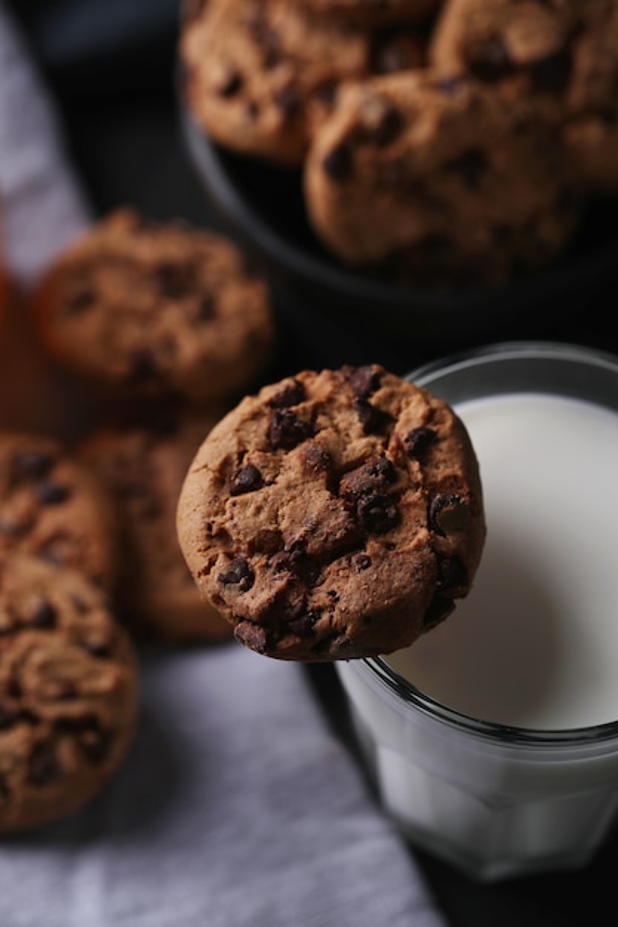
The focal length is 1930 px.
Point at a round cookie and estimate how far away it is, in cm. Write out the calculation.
Location: (335, 516)
Edge pixels: (196, 581), (472, 450)
Size in the image = sqrt((472 - 196)^2 + (581 - 450)^2) = 306 px
True size: about 5.8 cm
Depth = focal length * true size / size in the image = 1930 * 5.8 / 306 = 36.6 cm
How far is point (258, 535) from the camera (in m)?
0.367
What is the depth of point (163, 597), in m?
0.488
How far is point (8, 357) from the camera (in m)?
0.540
